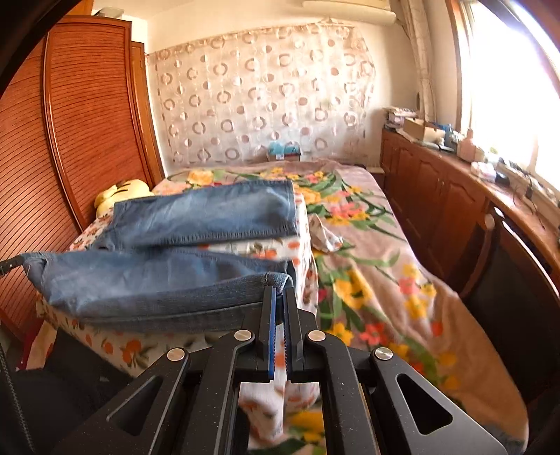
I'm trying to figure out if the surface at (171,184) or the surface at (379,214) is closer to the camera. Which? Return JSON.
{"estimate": "surface at (379,214)"}
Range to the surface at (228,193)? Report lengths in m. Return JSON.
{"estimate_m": 0.50}
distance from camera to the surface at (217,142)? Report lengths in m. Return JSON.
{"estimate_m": 2.02}
